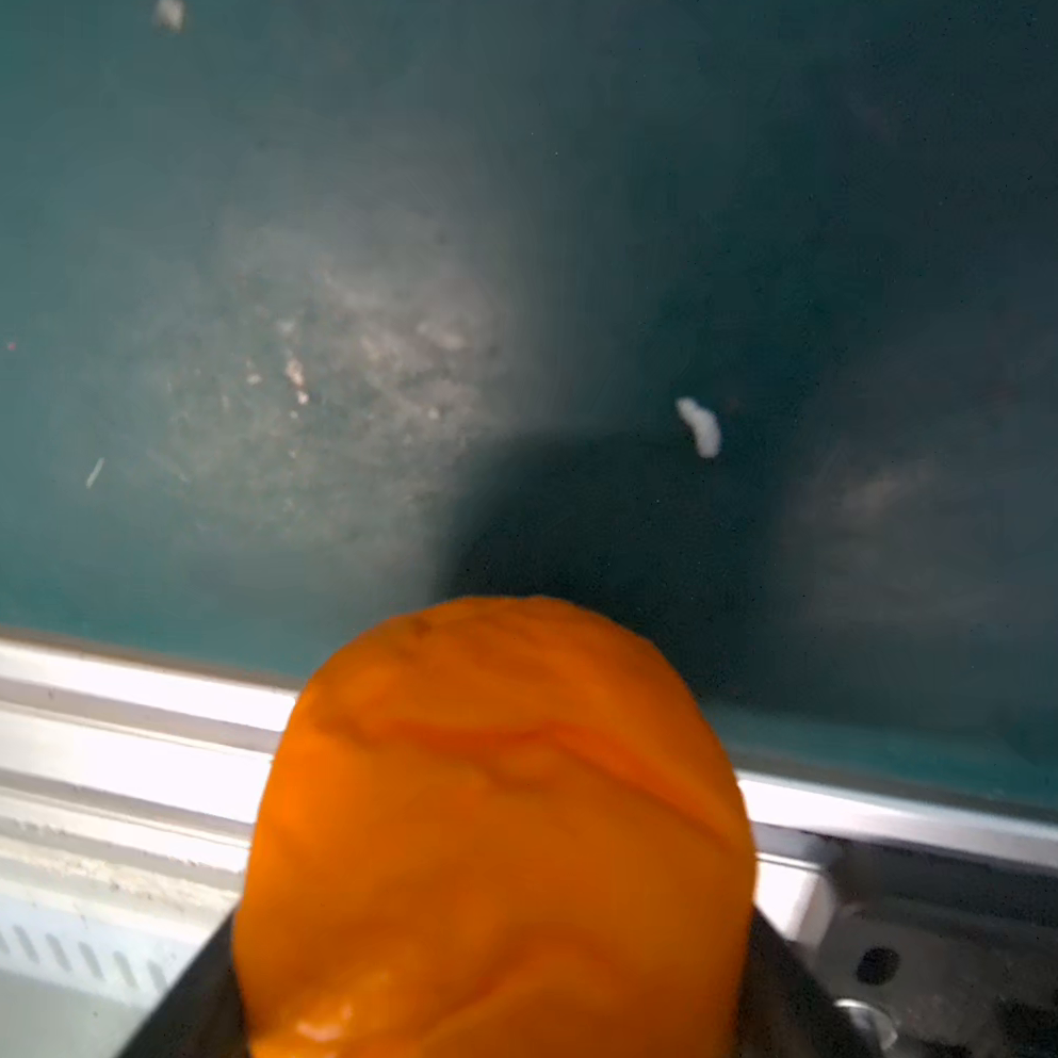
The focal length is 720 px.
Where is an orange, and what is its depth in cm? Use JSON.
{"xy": [491, 925], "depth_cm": 7.2}
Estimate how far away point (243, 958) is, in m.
0.078
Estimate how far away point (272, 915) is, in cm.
7.7
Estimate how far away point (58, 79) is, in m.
0.101
